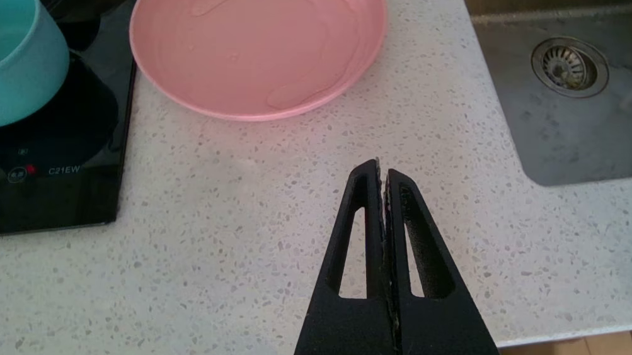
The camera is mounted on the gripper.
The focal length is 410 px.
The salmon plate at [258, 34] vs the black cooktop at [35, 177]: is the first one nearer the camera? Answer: No.
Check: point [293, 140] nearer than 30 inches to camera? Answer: Yes.
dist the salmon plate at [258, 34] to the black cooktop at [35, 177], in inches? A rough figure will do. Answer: Approximately 8 inches.
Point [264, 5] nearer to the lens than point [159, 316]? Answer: No.
